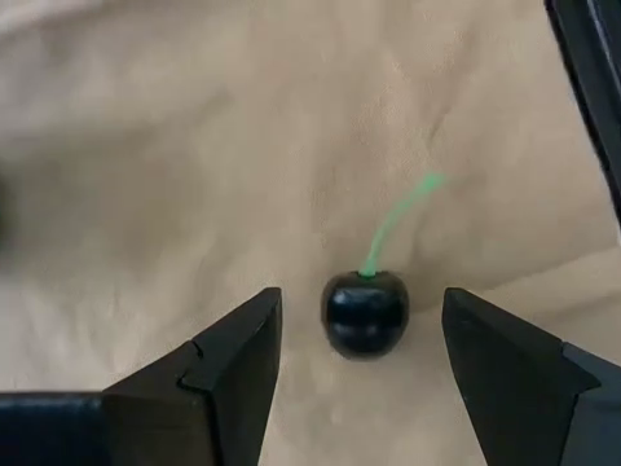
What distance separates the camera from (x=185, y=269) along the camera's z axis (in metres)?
0.124

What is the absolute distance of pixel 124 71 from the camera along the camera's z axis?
0.124 m

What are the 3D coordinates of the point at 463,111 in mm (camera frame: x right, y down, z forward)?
(45, -35, 120)

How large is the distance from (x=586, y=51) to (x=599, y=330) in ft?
0.271

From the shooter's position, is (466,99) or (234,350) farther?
(466,99)

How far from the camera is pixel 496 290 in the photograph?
0.120 m

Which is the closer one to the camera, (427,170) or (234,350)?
(234,350)

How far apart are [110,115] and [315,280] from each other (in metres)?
0.076

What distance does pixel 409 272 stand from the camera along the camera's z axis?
12.1 cm

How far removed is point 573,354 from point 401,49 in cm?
9.2

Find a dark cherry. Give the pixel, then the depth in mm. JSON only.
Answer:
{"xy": [366, 312], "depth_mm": 109}

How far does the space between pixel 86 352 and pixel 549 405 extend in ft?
0.395

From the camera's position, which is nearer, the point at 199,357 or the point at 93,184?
the point at 199,357

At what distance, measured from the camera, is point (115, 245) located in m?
0.124

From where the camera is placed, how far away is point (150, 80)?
123mm

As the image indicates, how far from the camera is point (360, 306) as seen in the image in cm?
10.9

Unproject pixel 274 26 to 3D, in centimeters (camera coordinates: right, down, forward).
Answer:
(-1.0, -5.9, 12.2)

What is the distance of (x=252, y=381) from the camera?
0.079 m
